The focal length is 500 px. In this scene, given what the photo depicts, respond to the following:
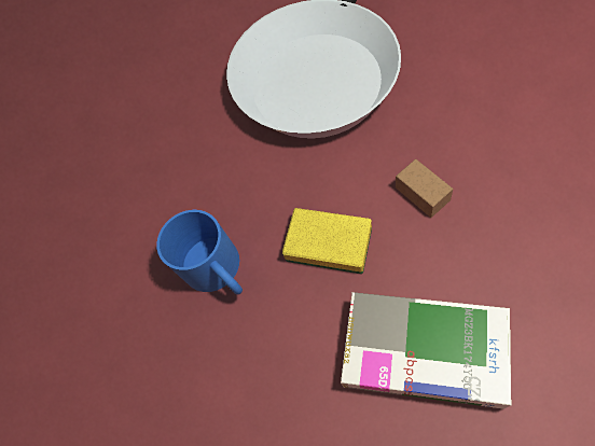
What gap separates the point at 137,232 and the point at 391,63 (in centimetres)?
40.8

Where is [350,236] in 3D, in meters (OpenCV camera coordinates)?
(0.062, 0.016, 0.574)

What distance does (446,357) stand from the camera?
0.49 meters

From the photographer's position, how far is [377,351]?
50.3 centimetres

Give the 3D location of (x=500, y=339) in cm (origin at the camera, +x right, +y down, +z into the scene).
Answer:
(20.4, 11.7, 48.7)

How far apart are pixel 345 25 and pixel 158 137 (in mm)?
319

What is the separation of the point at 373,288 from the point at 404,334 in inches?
3.07

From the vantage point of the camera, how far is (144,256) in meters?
0.64

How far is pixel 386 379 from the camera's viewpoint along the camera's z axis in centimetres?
49.0

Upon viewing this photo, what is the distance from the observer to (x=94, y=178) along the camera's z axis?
706 millimetres

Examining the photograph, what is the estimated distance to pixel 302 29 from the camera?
75.0 cm

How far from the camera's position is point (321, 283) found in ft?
1.91

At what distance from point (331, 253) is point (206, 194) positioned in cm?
19.9

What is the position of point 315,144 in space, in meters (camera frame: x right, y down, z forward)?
(0.024, -0.106, 0.670)

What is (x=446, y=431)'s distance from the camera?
1.612 ft

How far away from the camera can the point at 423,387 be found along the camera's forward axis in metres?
0.48

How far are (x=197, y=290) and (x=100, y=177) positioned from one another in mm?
233
